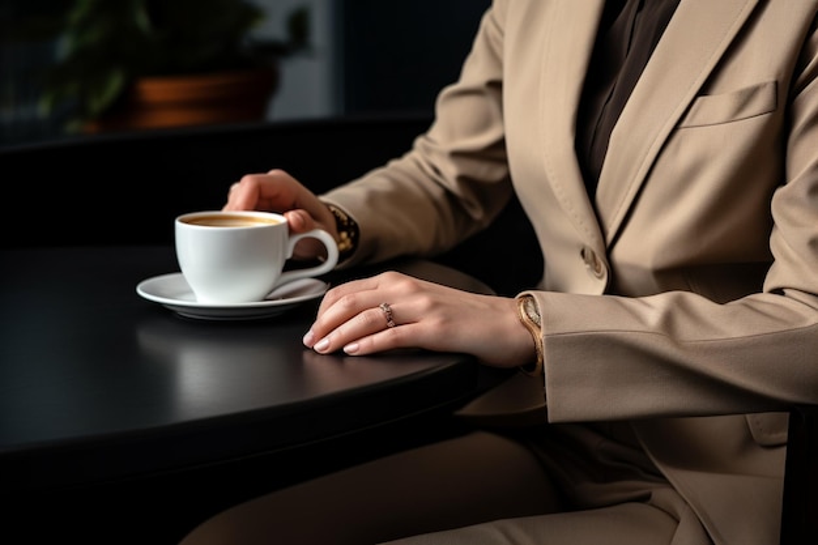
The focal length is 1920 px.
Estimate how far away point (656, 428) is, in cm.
156.7
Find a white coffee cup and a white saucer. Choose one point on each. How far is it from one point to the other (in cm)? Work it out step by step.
White coffee cup: at (241, 254), depth ≈ 144.8 cm
White saucer: at (241, 311), depth ≈ 145.4 cm
Difference across the image ≈ 4.4 cm
Depth difference = 145.4 - 144.8 = 0.6 cm
Distance = √(difference across the image² + depth difference²) = √(4.4² + 0.6²) = 4.4 cm
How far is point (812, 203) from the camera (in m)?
1.43
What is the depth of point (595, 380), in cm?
141.7
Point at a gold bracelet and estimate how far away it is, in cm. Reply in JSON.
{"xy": [535, 332], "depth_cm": 140.8}
